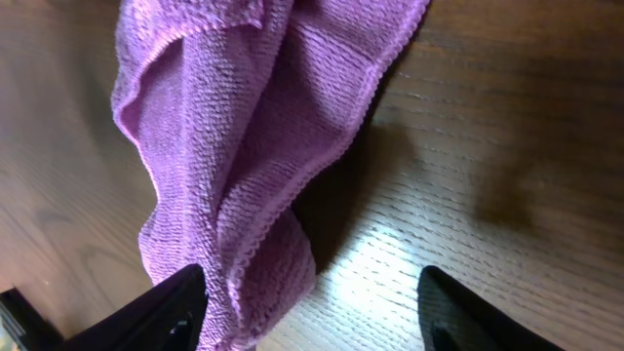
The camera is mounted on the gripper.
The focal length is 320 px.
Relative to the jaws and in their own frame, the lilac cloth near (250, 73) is 0.8 inches left, 2.3 inches up and 1.7 inches forward.
